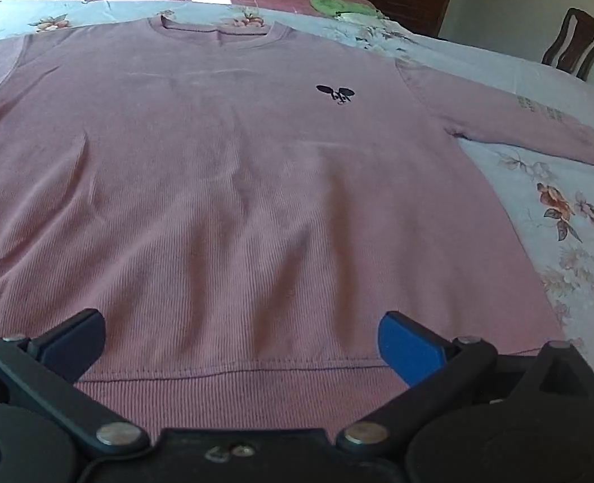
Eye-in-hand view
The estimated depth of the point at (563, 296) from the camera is 11.8 inches.
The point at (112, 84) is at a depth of 14.2 inches.
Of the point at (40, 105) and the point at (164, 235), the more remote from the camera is the point at (40, 105).
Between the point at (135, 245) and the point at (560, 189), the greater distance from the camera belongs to the point at (560, 189).
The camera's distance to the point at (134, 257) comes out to 9.5 inches.
